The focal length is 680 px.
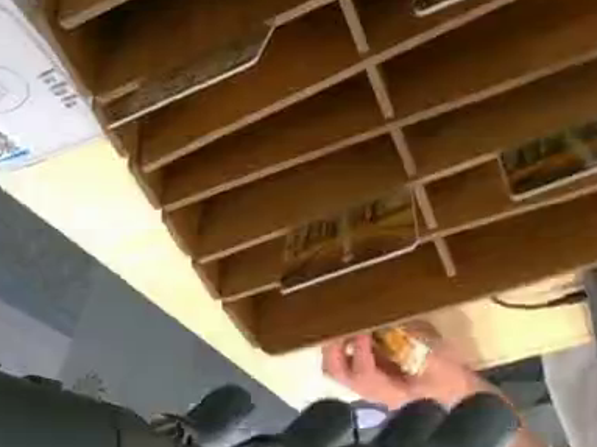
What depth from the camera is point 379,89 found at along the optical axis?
24.4 centimetres

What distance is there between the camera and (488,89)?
0.785ft

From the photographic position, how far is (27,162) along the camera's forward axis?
0.355m

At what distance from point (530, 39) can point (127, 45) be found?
5.87 inches

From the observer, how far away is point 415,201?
27.2 centimetres

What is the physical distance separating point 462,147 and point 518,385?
285.0 centimetres

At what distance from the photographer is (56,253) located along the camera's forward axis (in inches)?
69.75

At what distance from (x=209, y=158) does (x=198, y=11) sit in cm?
5.7

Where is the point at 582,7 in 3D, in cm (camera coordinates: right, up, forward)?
(9.9, 7.5, 23.9)

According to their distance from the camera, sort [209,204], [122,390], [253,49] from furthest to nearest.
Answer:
[122,390] > [209,204] > [253,49]

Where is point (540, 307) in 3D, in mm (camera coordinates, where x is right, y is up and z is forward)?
(209, -73, 573)

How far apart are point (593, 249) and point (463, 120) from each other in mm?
75

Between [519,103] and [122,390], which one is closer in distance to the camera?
[519,103]

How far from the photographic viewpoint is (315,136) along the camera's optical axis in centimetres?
26.2

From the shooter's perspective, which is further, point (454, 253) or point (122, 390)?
point (122, 390)

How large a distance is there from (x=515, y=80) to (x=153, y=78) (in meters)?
0.127

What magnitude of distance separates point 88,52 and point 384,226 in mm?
129

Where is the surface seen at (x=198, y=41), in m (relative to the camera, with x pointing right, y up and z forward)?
(-0.035, 0.064, 0.246)

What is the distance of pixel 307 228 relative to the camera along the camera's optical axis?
27.4 centimetres

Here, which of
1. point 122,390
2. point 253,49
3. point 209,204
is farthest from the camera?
point 122,390

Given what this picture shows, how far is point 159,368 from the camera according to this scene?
4.455 feet

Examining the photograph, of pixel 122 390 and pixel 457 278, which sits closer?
pixel 457 278

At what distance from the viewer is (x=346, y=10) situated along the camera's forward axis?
232 mm
